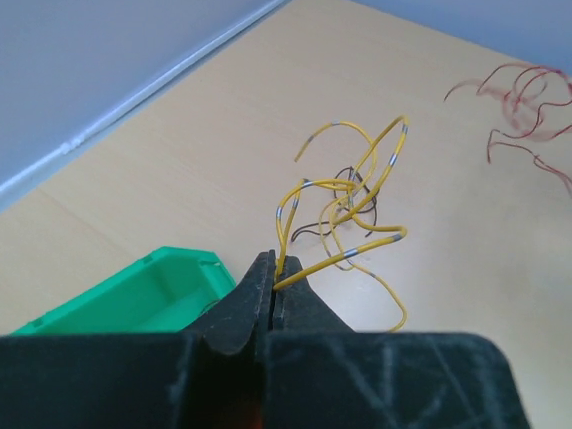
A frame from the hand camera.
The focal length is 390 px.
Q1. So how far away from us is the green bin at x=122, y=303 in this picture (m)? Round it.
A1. 0.33 metres

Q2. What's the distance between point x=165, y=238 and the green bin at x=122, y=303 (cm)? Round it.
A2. 10 centimetres

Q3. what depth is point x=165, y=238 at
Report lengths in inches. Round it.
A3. 17 inches

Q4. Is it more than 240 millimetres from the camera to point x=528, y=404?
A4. yep

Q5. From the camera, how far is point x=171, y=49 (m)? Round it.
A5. 0.58 metres

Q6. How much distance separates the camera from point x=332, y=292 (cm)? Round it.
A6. 39 centimetres

